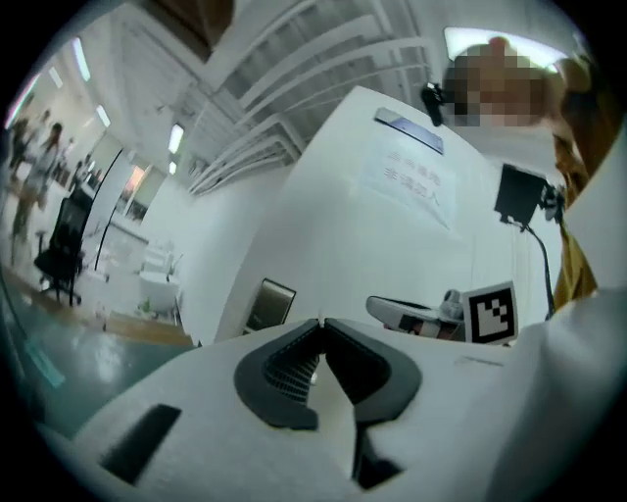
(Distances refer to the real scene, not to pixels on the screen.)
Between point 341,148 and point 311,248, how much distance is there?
0.289 m

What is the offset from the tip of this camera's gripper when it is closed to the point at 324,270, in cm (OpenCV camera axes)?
(1.0, -1.3, 18.1)

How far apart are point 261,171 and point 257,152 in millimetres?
321

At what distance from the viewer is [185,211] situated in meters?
3.441

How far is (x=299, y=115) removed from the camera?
3.757 ft

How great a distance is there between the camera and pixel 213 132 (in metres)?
1.743

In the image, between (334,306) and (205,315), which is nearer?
(334,306)

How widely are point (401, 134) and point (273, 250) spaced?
547mm

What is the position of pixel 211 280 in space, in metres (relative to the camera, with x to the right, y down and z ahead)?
(-1.432, 0.428, 1.758)

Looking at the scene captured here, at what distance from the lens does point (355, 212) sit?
31.9 centimetres

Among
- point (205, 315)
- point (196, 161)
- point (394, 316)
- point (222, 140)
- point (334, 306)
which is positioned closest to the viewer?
point (394, 316)

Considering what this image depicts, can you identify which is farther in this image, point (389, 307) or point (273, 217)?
point (273, 217)

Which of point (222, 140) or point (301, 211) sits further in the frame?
point (222, 140)

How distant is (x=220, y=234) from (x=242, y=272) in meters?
2.098

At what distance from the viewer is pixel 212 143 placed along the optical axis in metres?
2.024

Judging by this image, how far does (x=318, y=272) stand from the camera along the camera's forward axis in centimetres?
28.9

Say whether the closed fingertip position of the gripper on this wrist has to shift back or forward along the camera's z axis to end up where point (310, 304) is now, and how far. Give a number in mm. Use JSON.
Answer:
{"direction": "forward", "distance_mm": 166}

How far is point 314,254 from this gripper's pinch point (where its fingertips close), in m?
0.191

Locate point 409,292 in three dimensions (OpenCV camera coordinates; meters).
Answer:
(0.209, 0.096, 0.292)

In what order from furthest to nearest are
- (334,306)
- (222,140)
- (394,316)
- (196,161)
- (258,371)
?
(196,161), (222,140), (334,306), (394,316), (258,371)

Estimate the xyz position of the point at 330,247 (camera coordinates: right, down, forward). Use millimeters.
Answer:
(31, -4, 300)

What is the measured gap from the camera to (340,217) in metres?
0.314

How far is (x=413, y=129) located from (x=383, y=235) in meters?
0.474

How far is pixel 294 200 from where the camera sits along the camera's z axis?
0.315m

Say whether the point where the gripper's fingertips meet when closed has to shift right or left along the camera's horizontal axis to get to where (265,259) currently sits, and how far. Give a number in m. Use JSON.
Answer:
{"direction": "left", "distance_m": 0.109}

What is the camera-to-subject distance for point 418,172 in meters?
0.355

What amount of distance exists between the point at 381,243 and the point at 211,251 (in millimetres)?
2298
